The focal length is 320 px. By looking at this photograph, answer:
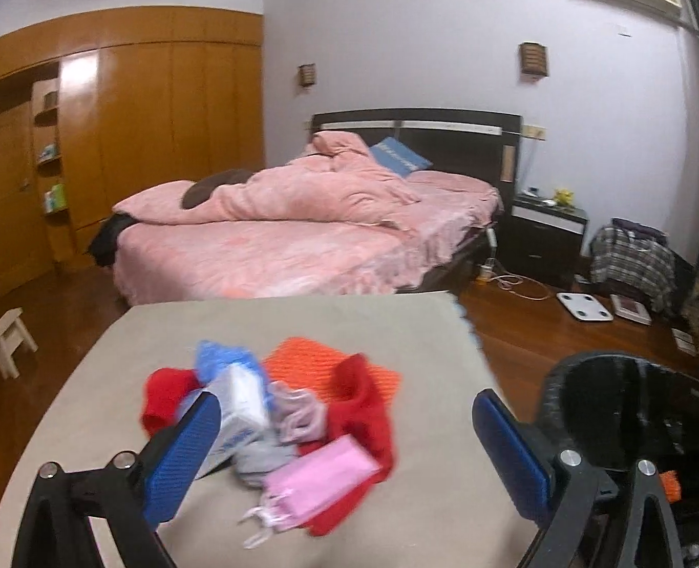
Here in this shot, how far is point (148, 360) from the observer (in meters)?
0.358

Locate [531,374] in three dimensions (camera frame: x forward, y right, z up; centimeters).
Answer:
(100.5, 68.8, -32.9)

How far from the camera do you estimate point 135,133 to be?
217.0 centimetres

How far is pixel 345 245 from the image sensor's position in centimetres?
90.5

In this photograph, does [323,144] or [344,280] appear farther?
[323,144]

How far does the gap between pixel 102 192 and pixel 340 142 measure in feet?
7.356

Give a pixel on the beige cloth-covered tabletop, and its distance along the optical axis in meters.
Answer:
(397, 323), 0.441 meters

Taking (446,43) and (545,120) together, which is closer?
(545,120)

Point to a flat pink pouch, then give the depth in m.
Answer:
[318,479], 0.195 m

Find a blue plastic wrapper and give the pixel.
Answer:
[221, 358]

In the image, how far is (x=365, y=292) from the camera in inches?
34.63

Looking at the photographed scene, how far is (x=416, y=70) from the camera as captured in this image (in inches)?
80.32

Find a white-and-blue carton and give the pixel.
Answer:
(239,409)

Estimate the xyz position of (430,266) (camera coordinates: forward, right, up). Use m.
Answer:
(1.200, 0.318, 0.072)

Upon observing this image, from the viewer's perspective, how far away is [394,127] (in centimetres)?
230.1

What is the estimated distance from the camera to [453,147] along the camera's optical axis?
205.4cm

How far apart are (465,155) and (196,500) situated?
92.25 inches

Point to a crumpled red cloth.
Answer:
(364,415)

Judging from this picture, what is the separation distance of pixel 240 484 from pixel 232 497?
0.015 m

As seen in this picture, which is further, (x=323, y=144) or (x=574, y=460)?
(x=323, y=144)

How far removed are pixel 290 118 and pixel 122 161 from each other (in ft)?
5.866

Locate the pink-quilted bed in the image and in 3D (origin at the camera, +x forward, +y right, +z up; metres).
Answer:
(294, 240), at (0.934, -0.165, 0.132)

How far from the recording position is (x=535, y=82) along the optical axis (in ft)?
5.030
